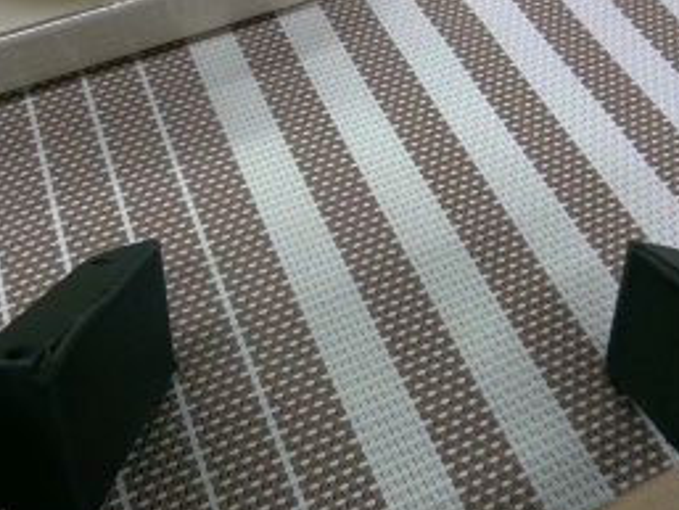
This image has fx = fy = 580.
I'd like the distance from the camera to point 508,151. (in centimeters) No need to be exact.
12 cm.

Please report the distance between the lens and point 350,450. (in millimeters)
93 mm.

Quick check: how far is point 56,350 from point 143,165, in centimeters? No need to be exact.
7 cm.

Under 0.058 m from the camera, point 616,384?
No.

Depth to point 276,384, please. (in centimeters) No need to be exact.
10 cm.

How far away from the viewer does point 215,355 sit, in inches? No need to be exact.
4 in.

